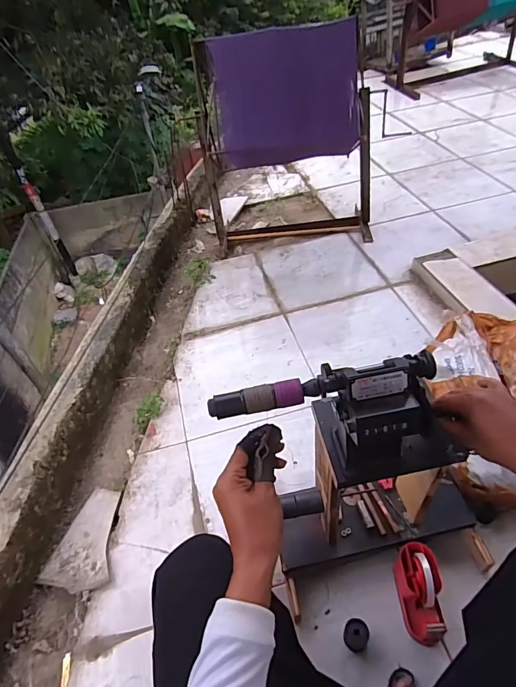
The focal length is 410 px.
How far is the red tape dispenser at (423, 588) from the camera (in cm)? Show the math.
Edge pixels: (409, 542), (431, 646)
True size: about 20.0 cm
Apparent size = sqrt((431 - 409)^2 + (646 - 542)^2) = 106 px
Distance from the camera = focal length * true size / apparent size = 410 * 20.0 / 106 = 77.4 cm
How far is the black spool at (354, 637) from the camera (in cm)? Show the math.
Edge pixels: (355, 618), (355, 653)
True size: about 6.5 cm
Apparent size = 653 - 618 = 35 px
Distance from the camera = focal length * true size / apparent size = 410 * 6.5 / 35 = 76.1 cm
